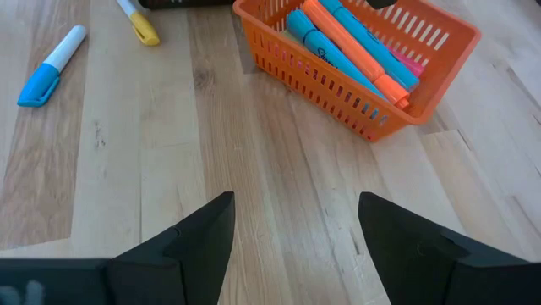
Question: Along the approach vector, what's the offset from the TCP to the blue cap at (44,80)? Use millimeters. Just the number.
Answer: 121

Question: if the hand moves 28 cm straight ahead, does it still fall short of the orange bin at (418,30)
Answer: no

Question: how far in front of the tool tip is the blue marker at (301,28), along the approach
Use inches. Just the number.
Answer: 5.9

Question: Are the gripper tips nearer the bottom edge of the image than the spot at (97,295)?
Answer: no

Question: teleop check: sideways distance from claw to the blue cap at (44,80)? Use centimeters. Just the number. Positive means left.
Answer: +18.8

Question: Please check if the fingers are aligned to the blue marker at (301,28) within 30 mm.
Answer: no

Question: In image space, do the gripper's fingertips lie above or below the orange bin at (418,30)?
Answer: below

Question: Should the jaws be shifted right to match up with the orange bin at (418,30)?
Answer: yes

